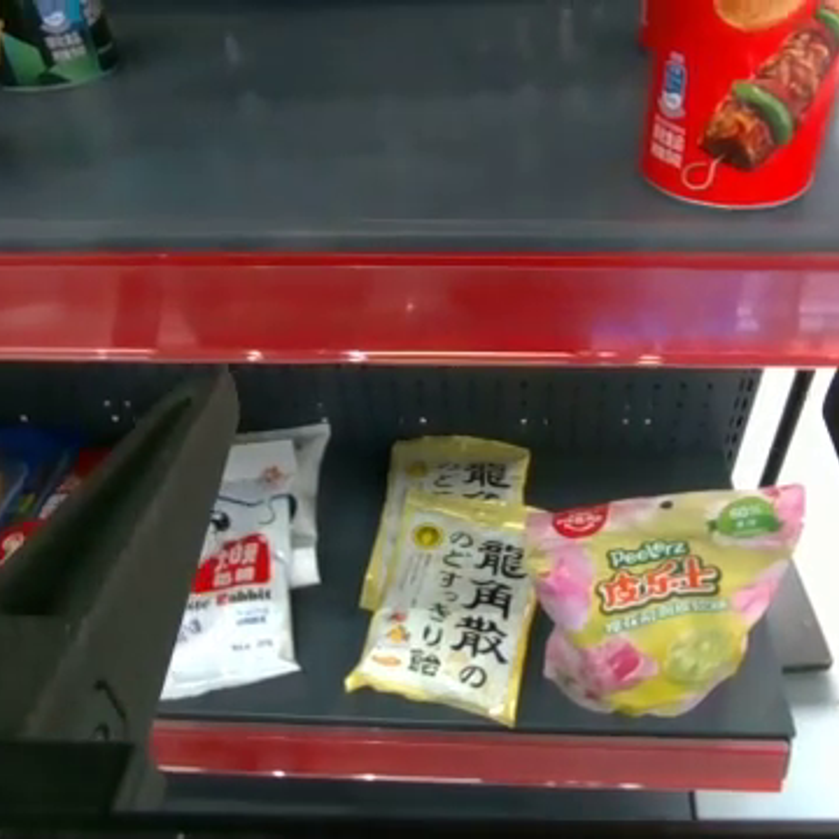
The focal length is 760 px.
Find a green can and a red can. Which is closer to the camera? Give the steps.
Green can: at (43, 38), depth ≈ 39.0 cm
Red can: at (746, 54), depth ≈ 24.2 cm
Compare the depths: 24.2 < 39.0
Closer to the camera: red can
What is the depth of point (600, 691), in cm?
55.8
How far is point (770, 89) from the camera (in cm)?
24.7
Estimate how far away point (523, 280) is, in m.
0.263
